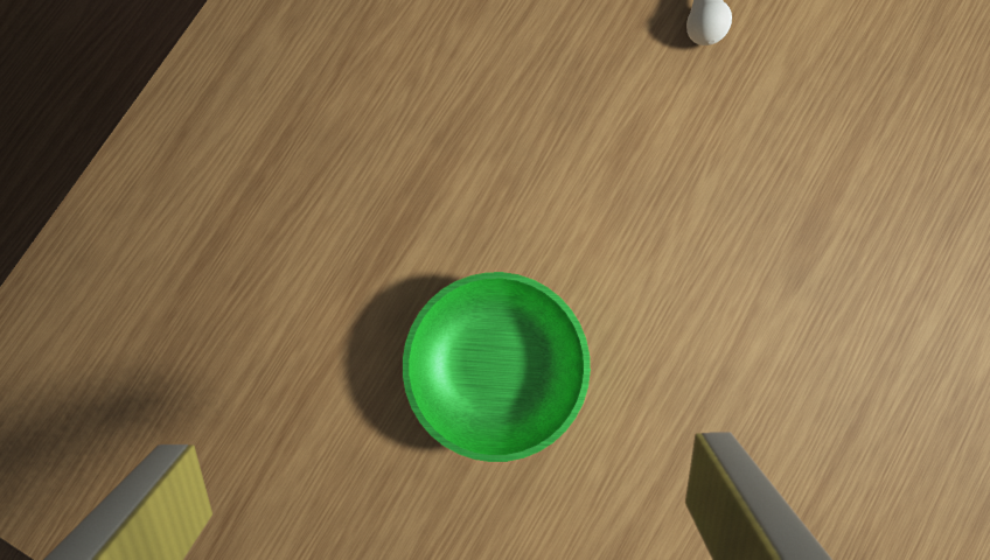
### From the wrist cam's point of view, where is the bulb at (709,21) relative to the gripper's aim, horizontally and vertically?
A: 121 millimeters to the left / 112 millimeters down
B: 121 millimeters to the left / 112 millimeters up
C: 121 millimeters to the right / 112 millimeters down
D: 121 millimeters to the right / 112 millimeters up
D

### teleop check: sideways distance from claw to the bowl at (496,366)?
13 millimeters to the right.

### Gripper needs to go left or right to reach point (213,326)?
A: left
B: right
A

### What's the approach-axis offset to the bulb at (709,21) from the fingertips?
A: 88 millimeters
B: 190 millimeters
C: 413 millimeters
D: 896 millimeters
B

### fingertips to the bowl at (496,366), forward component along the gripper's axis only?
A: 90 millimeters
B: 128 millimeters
B

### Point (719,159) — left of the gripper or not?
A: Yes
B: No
B

